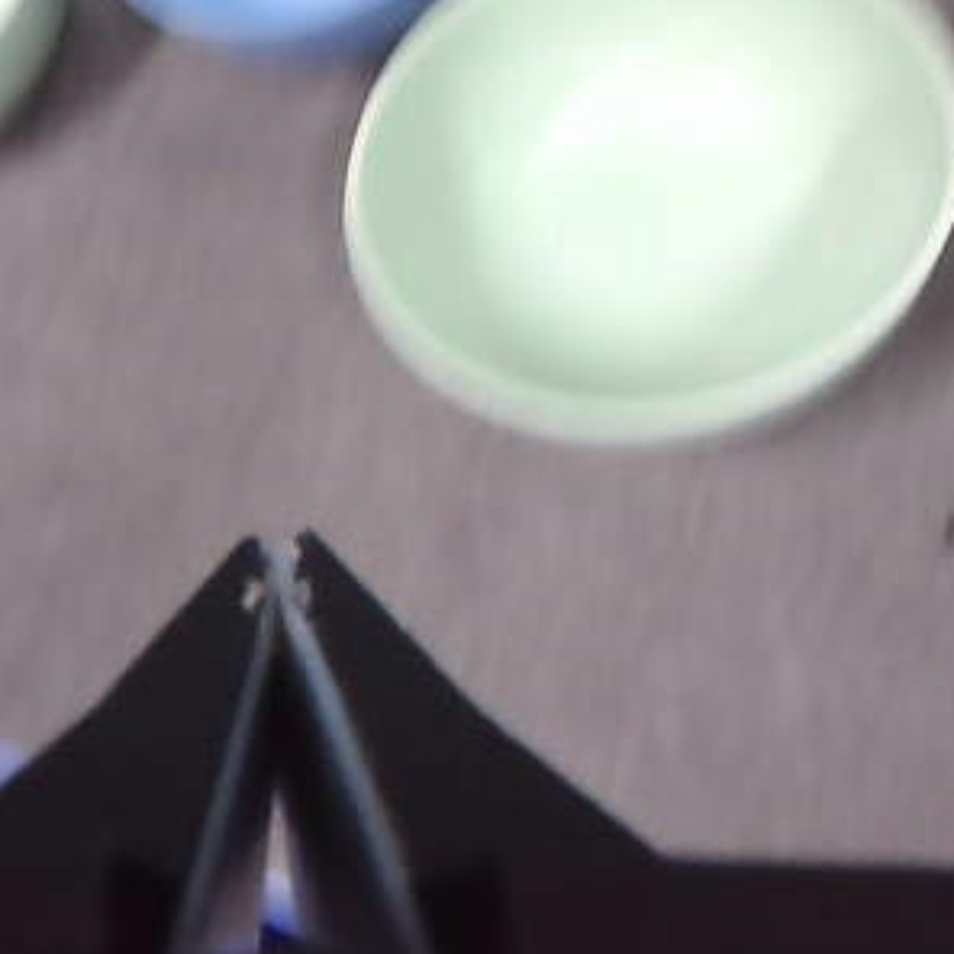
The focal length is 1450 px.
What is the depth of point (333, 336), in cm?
40.1
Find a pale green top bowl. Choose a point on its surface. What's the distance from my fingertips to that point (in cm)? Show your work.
Where the fingertips would meet: pixel (279, 575), depth ≈ 13.4 cm
Pale green top bowl: pixel (659, 169), depth ≈ 38.1 cm
Forward = object depth - fingertip depth = 38.1 - 13.4 = 24.7 cm
Right of the fingertips ≈ 9.9 cm
Down from the fingertips ≈ -5.9 cm
Distance = sqrt(forward^2 + right^2 + down^2) = sqrt(24.7^2 + 9.9^2 + (-5.9)^2) = 27.3 cm
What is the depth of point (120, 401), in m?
0.42
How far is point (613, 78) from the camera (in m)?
0.38
